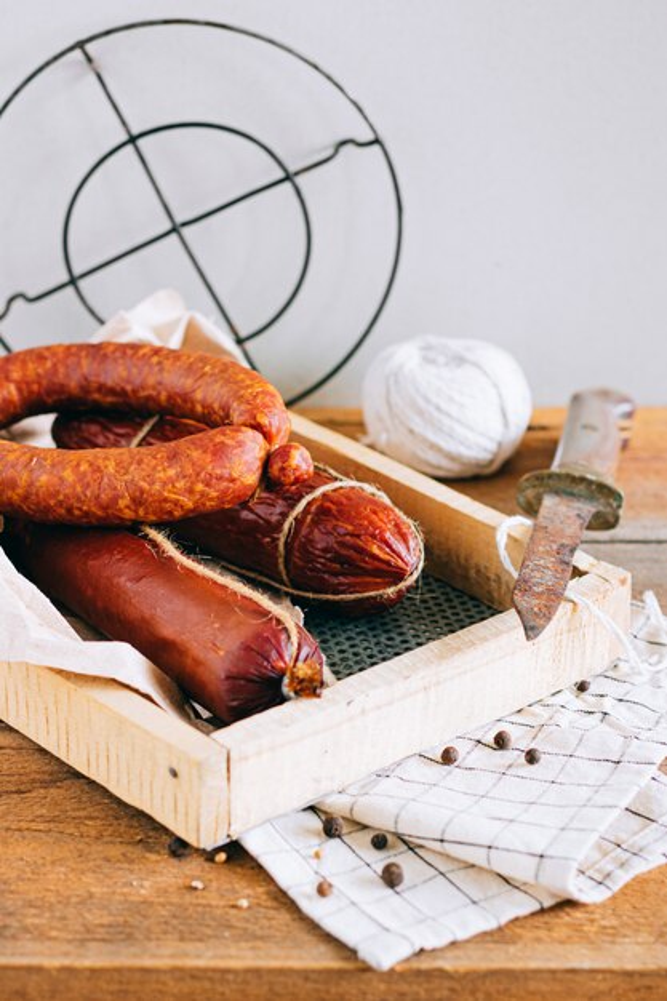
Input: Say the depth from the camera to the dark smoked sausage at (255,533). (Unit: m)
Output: Approx. 0.882 meters.
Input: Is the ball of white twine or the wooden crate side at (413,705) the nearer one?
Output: The wooden crate side.
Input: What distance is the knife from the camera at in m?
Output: Approx. 0.970 meters.
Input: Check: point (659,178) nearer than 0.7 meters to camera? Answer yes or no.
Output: No.
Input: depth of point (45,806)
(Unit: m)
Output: Approx. 0.797 meters.
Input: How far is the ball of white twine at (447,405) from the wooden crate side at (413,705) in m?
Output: Approx. 0.300 meters.
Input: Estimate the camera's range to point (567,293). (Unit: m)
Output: Approx. 1.228 meters.
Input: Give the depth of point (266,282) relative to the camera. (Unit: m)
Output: Approx. 1.204 meters.
